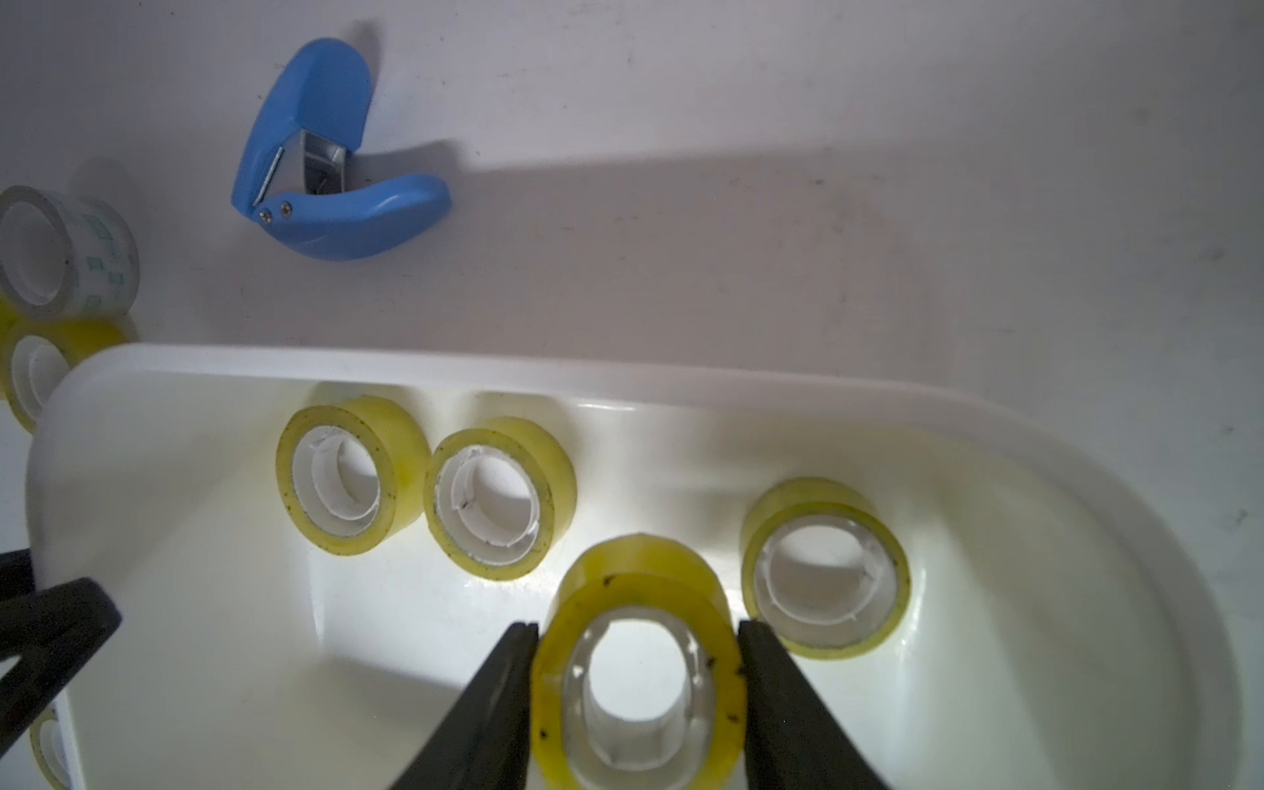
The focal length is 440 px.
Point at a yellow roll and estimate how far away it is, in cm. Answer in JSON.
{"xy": [353, 489], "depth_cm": 17.2}
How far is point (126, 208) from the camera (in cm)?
17.8
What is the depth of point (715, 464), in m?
0.139
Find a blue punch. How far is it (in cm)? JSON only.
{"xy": [331, 223], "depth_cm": 13.3}
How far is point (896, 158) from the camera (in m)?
0.118
